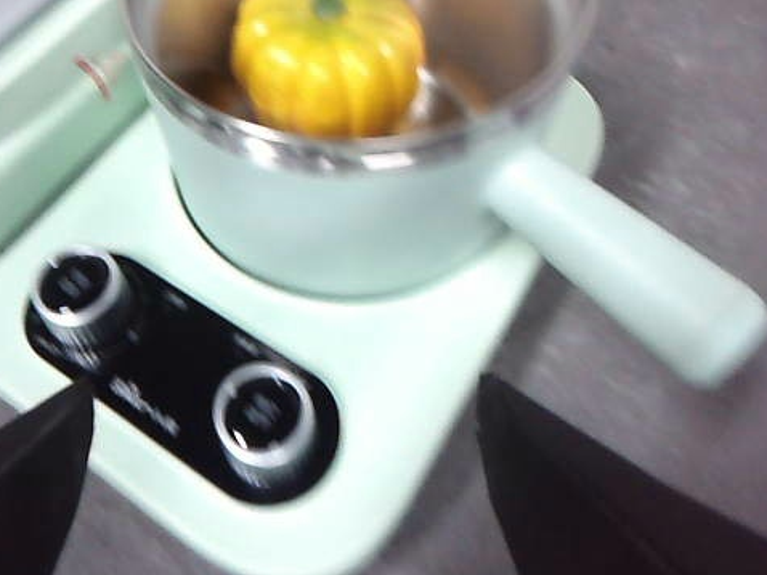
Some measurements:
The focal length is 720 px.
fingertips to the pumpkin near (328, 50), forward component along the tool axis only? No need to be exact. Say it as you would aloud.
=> nineteen centimetres
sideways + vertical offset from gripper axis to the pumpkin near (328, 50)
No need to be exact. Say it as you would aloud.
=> right: two centimetres / up: three centimetres
